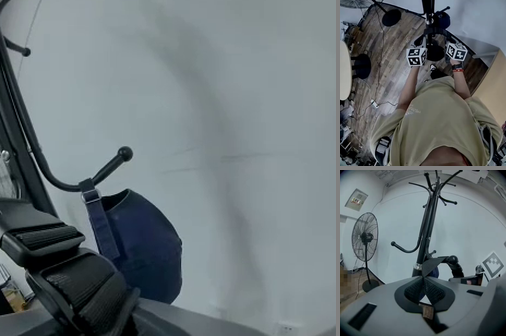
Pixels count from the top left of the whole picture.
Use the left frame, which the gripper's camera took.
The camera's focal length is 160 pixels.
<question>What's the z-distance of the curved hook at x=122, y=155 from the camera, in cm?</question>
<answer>About 21.8 cm.</answer>
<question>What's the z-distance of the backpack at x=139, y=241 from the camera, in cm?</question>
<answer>About 17.0 cm.</answer>
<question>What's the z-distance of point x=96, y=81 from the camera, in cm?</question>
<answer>About 62.0 cm.</answer>
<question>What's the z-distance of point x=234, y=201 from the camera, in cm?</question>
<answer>About 46.9 cm.</answer>
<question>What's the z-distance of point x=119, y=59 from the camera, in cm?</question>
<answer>About 54.1 cm.</answer>
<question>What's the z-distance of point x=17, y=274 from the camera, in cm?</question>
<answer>About 111.6 cm.</answer>
